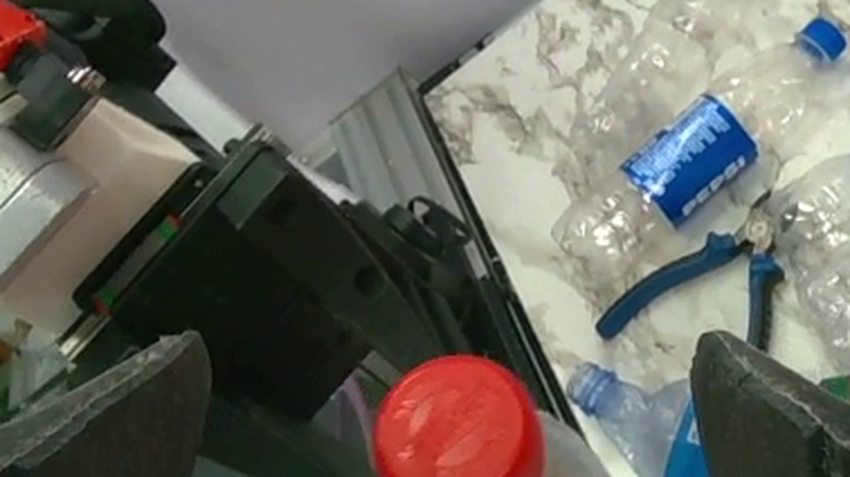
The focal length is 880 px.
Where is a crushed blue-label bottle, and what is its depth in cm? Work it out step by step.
Location: (707, 147)
Endpoints: (649, 196), (737, 120)
Apparent span = √((737 - 649)² + (196 - 120)²) = 116 px
Actual span ≈ 7.6 cm
Depth = focal length × actual span / apparent span = 880 × 7.6 / 116 = 57.7 cm
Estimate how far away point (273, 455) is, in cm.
24.3
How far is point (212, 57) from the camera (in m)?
0.809
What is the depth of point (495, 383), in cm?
16.6
